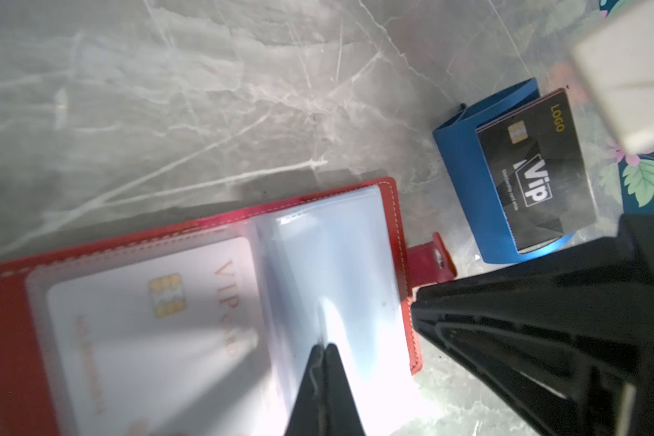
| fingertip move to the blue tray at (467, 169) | 3.4 inches to the right, 1.1 inches up, 3.9 inches forward. |
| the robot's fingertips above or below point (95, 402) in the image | Above. |
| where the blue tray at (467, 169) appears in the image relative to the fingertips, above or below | Above. |
